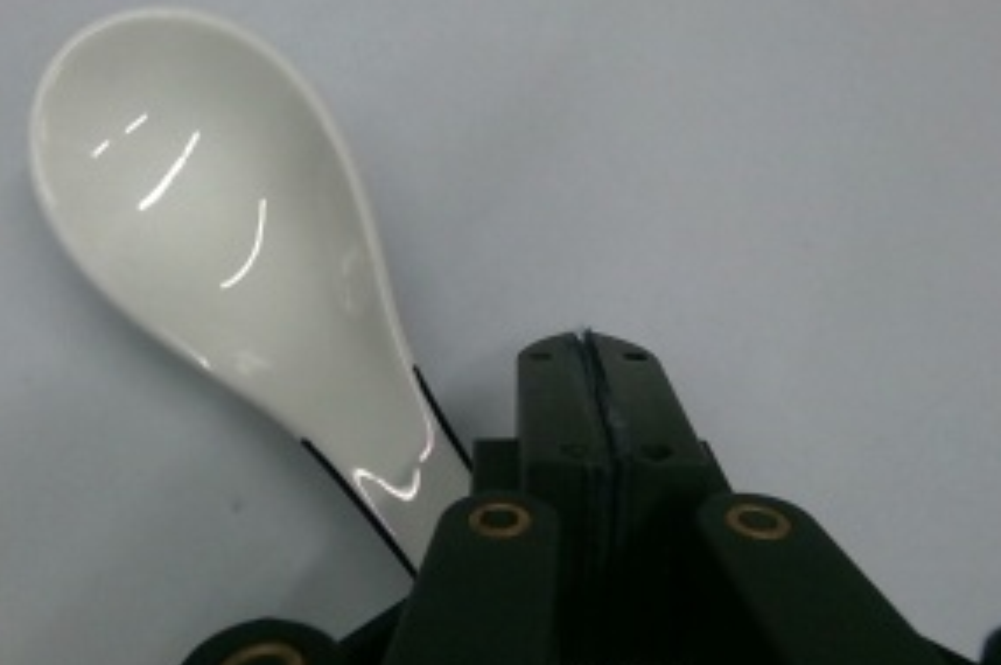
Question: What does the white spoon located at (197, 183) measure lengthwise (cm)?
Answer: 7.2

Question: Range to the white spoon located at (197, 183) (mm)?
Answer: 105

